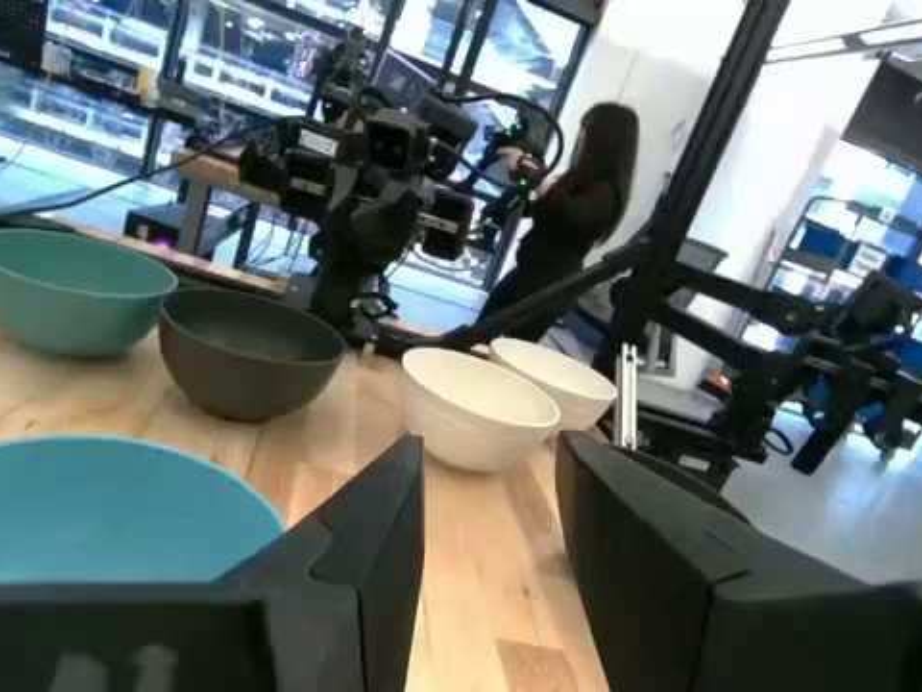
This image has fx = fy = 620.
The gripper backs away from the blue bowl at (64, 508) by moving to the right.
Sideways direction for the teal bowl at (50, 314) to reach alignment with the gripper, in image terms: right.
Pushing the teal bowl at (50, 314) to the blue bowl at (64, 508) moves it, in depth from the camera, closer
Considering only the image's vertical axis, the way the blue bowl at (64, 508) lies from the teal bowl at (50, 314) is down.
